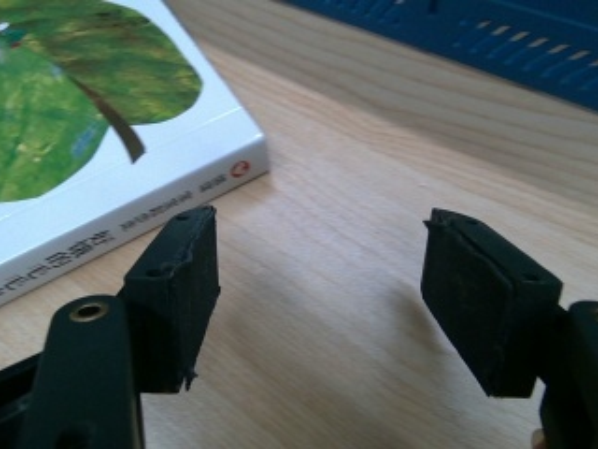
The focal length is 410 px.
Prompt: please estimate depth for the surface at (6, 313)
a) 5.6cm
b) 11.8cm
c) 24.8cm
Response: b

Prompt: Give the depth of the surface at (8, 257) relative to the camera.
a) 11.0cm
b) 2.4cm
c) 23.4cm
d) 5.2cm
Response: a

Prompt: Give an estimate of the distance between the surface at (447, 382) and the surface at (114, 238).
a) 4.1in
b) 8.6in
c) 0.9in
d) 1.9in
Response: a

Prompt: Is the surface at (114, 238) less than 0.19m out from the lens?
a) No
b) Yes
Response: b

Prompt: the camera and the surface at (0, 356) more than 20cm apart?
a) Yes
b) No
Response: b

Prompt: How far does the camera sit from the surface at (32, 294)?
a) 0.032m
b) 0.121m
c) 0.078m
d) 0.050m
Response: b

